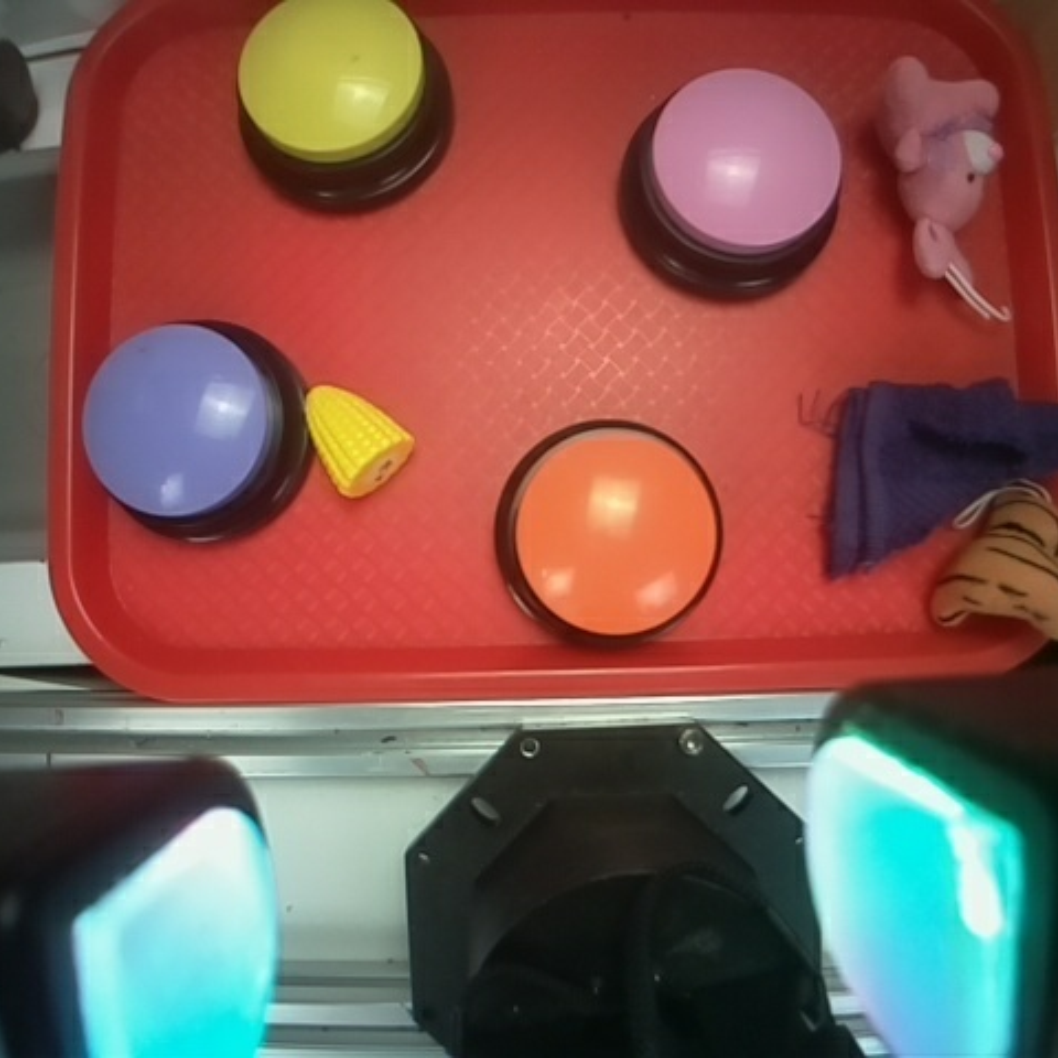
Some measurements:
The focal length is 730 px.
grip width for the orange button: 81 mm
true distance the orange button at (611, 532) to the red tray at (474, 333): 103 mm
